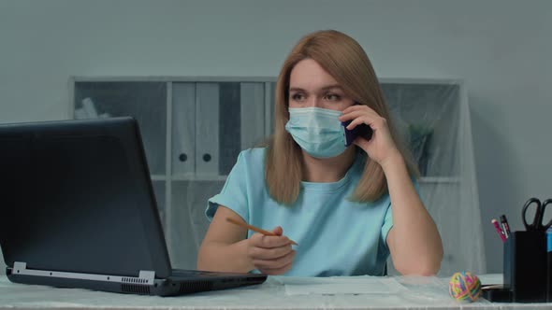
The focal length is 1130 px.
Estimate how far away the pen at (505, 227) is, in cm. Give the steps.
Opposite edges: (501, 214), (508, 236)
Actual size parallel to the image plane ≈ 3.5 cm
Apparent size = √((508 − 501)² + (236 − 214)²) = 23 px
Distance = focal length × actual size ÷ apparent size = 1130 × 3.5 ÷ 23 = 172.0 cm
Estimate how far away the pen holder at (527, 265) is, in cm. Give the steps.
Opposite edges: (525, 230), (525, 302)
Actual size parallel to the image plane ≈ 10.2 cm
Apparent size = 302 − 230 = 72 px
Distance = focal length × actual size ÷ apparent size = 1130 × 10.2 ÷ 72 = 160.1 cm
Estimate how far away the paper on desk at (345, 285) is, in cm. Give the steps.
Opposite edges: (284, 286), (405, 286)
Actual size parallel to the image plane ≈ 18.1 cm
Apparent size = 405 − 284 = 121 px
Distance = focal length × actual size ÷ apparent size = 1130 × 18.1 ÷ 121 = 169.0 cm
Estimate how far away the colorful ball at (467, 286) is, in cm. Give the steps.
Opposite edges: (448, 286), (481, 286)
Actual size parallel to the image plane ≈ 4.5 cm
Apparent size = 481 − 448 = 33 px
Distance = focal length × actual size ÷ apparent size = 1130 × 4.5 ÷ 33 = 154.1 cm
